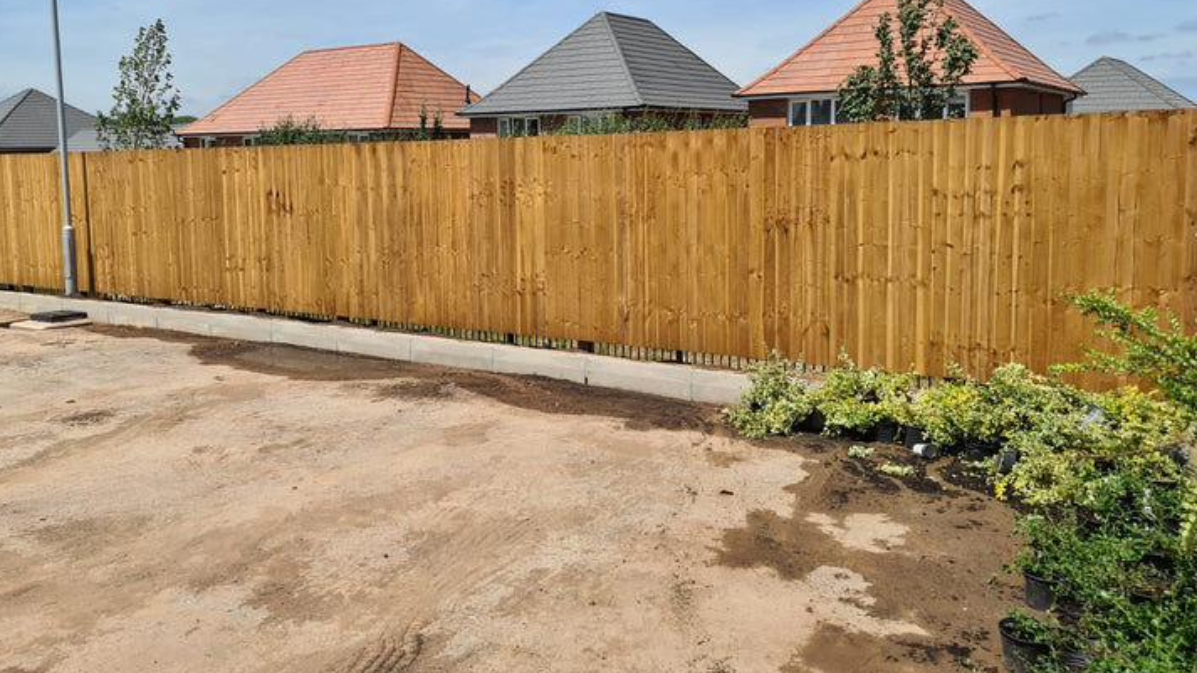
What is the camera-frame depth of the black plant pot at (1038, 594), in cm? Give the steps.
Edges: (1038, 575), (1039, 611)
Actual size parallel to the image plane ≈ 17.9 cm
Apparent size = √((1039 − 1038)² + (611 − 575)²) = 36 px
Focal length ≈ 860 px
Depth = focal length × actual size ÷ apparent size = 860 × 17.9 ÷ 36 = 427.6 cm
